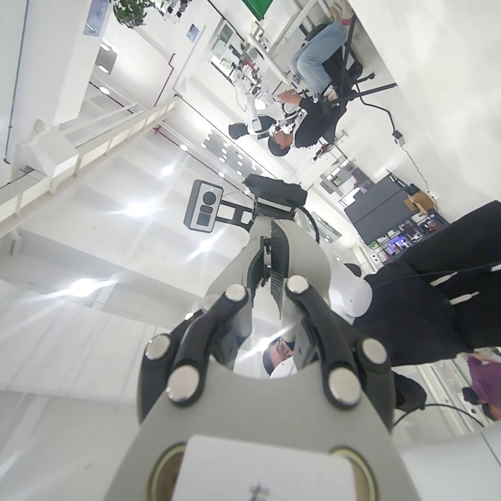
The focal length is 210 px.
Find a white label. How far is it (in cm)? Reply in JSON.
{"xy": [217, 470], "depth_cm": 4.3}
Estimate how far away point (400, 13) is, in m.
0.201
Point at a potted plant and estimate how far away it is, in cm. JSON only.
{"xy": [130, 13], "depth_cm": 367.8}
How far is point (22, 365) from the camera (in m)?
3.479
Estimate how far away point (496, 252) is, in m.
0.618
